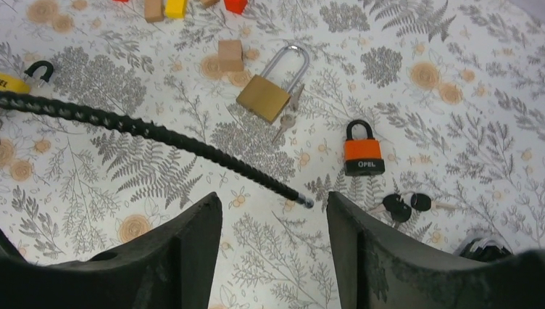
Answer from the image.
- Along the viewing direction, how far away is the orange padlock seen at (363,155)? Measure in m. Number only.
= 0.373
- Along the viewing direction, how far away is the brass padlock seen at (264,96)? Measure in m. Number only.
= 0.406
- Along the viewing direction, how far away is the yellow padlock seen at (6,80)? Measure in m. Number only.
= 0.410
- Along the viewing direction, how far away is the silver key seen at (284,122)? Measure in m. Number only.
= 0.411
- Along the viewing direction, how far away is the surface at (209,87)? Measure in m. Number only.
= 0.428
- Along the viewing direction, how far away is the surface at (395,238)? Measure in m. Number only.
= 0.088
- depth of the surface at (292,11)
Measure in m. Number only.
= 0.456
